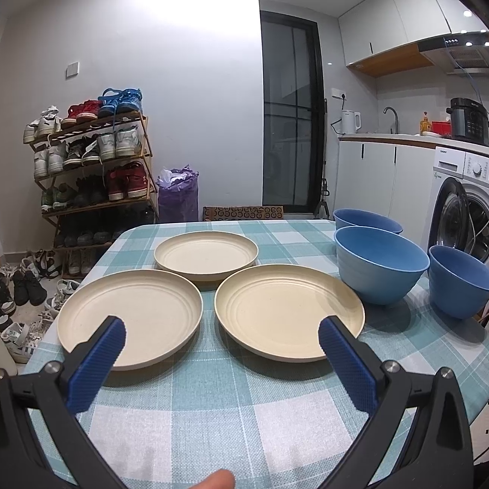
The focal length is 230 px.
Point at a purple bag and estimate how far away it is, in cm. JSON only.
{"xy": [179, 187], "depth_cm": 96.4}
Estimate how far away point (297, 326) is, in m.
0.27
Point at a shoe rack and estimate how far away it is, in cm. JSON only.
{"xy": [120, 117], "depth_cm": 89.1}
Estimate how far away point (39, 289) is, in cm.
97.1
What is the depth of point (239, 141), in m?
1.24
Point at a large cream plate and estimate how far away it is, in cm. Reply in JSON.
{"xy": [273, 308], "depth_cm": 30.1}
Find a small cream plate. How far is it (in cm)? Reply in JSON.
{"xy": [202, 255], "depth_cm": 45.5}
